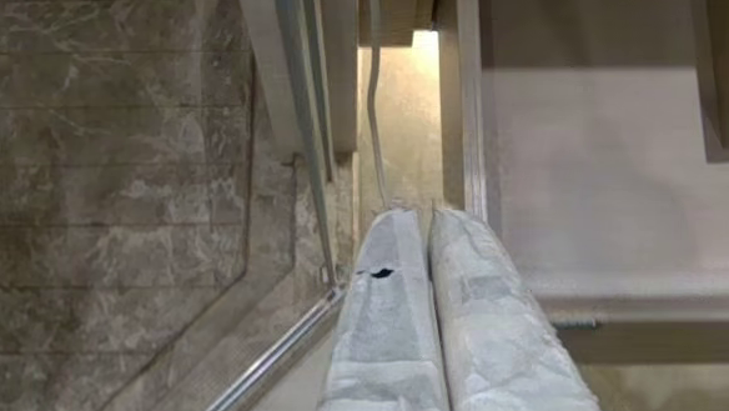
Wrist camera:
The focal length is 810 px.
From the camera's point of view, is pixel <199, 325> or pixel <468, 148> farther away?
pixel <199, 325>
Pixel <517, 9> — depth?
778mm
500mm: is pixel <212, 364> farther than that from the camera?
yes
What's the camera depth reading for pixel <137, 347>?
887mm
